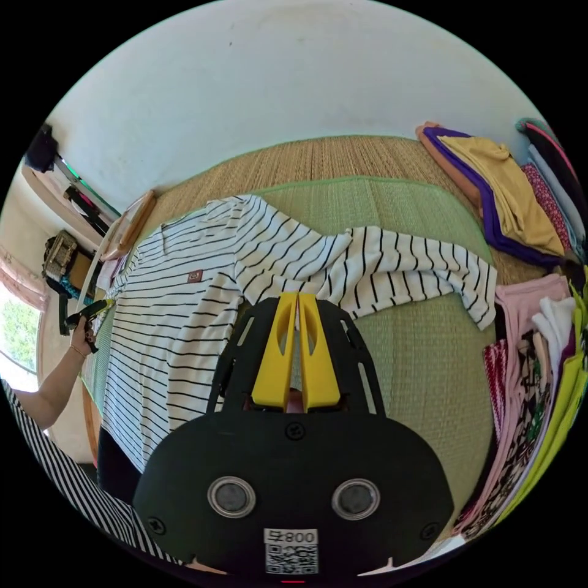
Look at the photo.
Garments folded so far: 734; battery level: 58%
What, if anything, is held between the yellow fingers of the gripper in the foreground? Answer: Nothing appears to be held
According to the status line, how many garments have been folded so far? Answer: 734 garments
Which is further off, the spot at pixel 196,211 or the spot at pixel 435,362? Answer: spot at pixel 196,211
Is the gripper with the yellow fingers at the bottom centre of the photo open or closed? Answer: Nearly or fully closed
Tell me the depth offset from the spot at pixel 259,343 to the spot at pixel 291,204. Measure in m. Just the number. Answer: 0.215
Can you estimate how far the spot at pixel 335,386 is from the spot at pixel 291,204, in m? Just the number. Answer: 0.315
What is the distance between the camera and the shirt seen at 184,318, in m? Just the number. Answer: 0.271
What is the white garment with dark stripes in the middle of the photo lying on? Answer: A woven green mat
